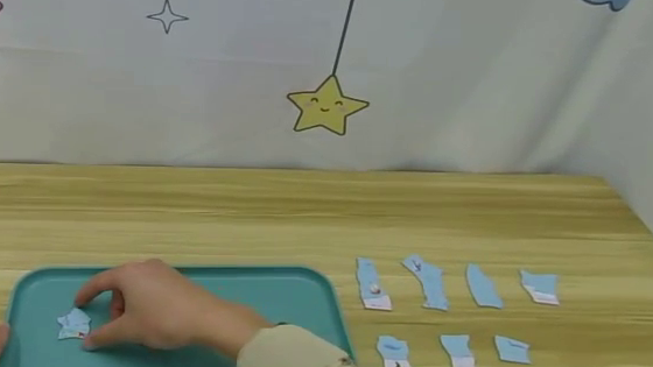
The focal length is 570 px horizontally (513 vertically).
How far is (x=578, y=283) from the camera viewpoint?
66.5 centimetres

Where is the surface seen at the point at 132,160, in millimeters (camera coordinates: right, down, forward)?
(-235, -32, 671)

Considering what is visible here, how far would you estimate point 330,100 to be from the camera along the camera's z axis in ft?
2.175

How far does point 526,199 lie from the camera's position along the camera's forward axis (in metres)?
0.751

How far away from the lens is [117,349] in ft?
1.524

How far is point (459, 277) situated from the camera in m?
0.628

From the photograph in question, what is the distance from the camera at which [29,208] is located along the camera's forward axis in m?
0.569

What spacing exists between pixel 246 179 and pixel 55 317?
29.2cm

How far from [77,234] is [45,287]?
0.083m

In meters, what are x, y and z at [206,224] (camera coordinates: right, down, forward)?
(-0.127, 0.049, 0.605)

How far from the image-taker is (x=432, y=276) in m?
0.622

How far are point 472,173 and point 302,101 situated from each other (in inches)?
9.84

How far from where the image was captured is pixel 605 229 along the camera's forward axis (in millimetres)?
734

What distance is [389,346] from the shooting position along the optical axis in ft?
1.776

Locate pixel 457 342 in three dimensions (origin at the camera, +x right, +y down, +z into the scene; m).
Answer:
(0.112, 0.160, 0.564)
